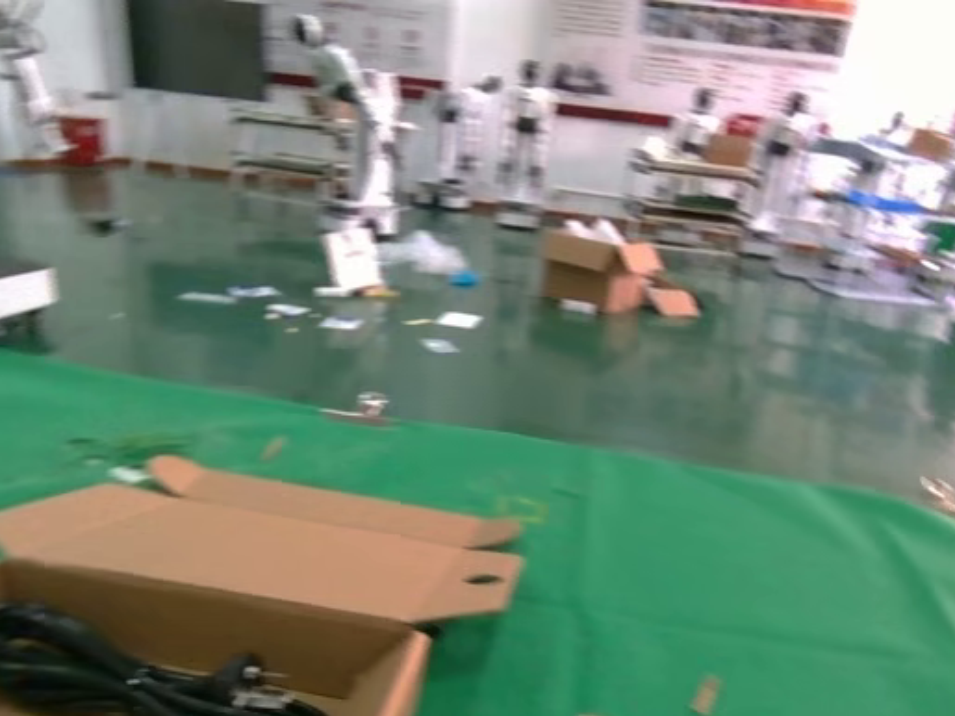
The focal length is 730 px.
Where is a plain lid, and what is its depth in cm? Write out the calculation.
Position in the image: (117, 529)
Edges: (4, 512), (509, 595)
Apparent size = √((509 − 4)² + (595 − 512)²) = 512 px
True size ≈ 32.2 cm
Depth = focal length × true size / apparent size = 730 × 32.2 / 512 = 45.9 cm
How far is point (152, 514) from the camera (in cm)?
51.7
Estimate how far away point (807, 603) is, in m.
0.532
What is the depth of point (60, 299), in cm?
347.6
